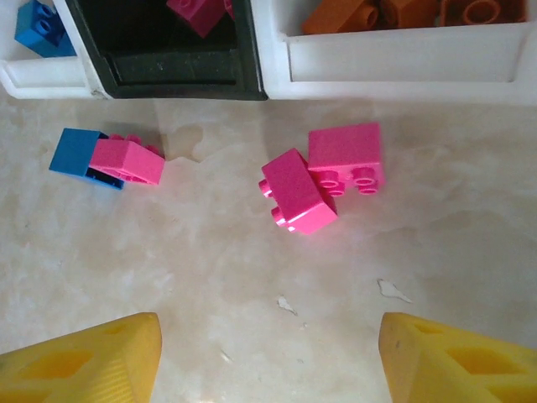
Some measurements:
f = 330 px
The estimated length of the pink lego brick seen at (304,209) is four centimetres.
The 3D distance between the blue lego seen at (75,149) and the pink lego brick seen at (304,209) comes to seventeen centimetres.
